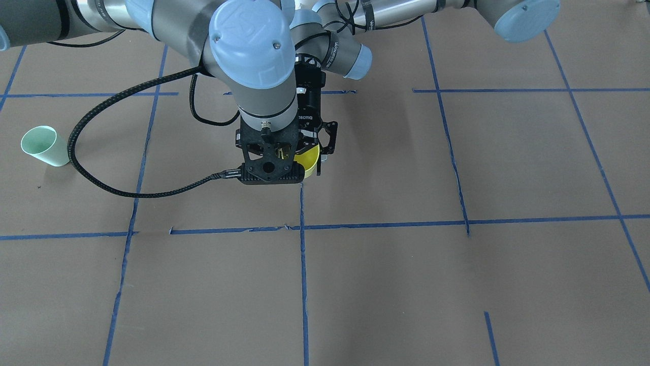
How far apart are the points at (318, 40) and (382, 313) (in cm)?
58.4
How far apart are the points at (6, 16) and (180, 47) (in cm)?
36.4
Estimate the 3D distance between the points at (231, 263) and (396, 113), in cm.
58.7
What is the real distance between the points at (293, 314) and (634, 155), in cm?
100.7
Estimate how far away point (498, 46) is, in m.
1.110
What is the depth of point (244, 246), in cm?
81.1
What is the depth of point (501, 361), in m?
0.733
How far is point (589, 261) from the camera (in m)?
0.831
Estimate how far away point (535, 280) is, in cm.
81.0
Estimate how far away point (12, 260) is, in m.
0.778
